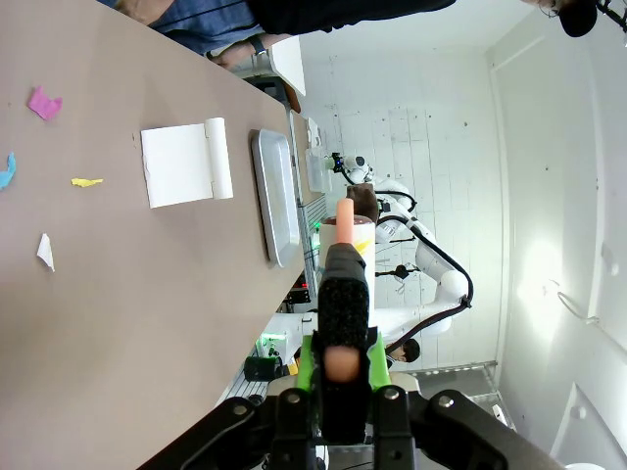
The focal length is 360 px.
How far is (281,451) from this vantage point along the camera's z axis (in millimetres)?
77

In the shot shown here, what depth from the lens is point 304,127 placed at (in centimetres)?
241.2

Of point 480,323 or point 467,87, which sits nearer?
point 467,87

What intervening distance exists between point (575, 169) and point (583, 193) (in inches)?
7.56

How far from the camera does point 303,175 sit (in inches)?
91.03

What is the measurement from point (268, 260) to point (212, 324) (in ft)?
1.126

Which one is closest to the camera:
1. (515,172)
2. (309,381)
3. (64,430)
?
(309,381)

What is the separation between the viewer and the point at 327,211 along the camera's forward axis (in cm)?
335.2

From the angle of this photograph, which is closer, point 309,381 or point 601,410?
point 309,381

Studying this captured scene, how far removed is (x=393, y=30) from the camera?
118.63 inches

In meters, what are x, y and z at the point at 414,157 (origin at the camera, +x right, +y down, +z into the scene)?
(1.071, -0.887, 3.629)

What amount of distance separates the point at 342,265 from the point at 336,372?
0.125 feet

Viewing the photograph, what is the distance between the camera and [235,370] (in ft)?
2.074

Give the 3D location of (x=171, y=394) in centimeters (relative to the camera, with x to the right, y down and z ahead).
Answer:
(-19.2, 20.7, 42.3)

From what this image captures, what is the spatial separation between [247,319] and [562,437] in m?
2.905

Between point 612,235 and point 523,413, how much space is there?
215.1 cm

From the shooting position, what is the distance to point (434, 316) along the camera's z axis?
1.043 metres

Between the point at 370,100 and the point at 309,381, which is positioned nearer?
the point at 309,381

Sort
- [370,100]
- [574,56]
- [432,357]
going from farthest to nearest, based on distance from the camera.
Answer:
[432,357] > [370,100] > [574,56]

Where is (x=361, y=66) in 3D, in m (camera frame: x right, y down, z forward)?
(0.506, -1.896, 3.540)

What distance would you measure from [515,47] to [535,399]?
331.7 cm

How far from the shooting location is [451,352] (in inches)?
156.75

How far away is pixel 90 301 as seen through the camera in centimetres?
30.7
